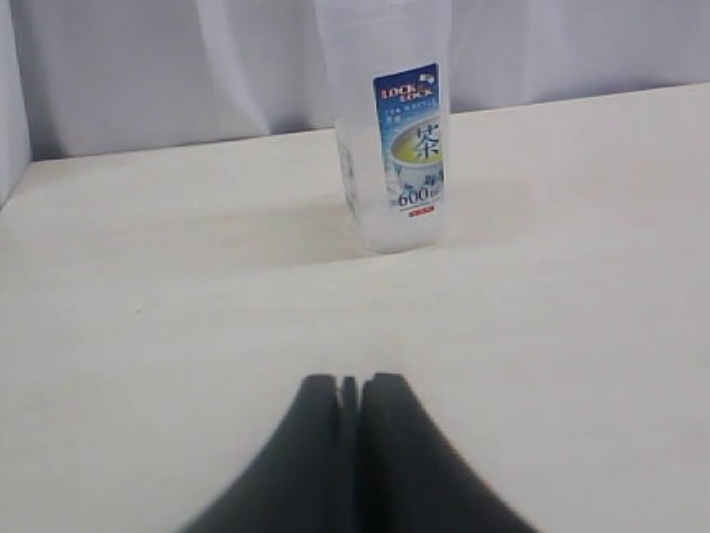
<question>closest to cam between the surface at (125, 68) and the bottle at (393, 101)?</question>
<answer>The bottle at (393, 101)</answer>
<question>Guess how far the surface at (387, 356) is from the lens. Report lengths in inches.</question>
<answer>16.8 inches</answer>
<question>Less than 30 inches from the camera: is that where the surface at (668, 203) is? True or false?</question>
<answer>True</answer>
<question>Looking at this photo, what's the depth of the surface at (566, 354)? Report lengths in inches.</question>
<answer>16.3 inches</answer>
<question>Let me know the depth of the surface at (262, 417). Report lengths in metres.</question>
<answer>0.397 metres</answer>
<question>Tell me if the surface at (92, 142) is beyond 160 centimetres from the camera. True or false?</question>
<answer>False</answer>
